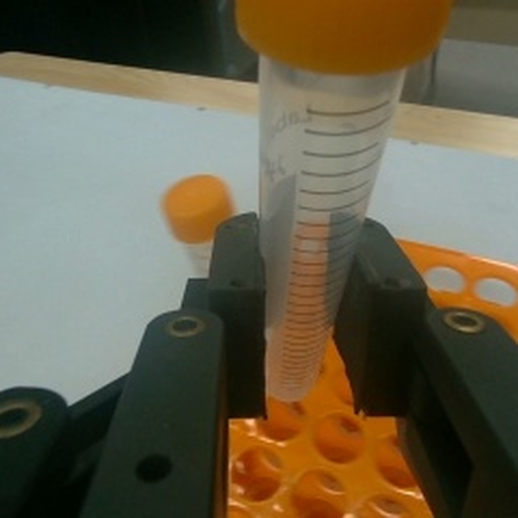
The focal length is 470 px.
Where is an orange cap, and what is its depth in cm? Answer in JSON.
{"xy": [197, 208], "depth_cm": 13.6}
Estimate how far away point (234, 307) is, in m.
0.077
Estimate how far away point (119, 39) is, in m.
1.207
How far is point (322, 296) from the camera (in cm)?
8.4
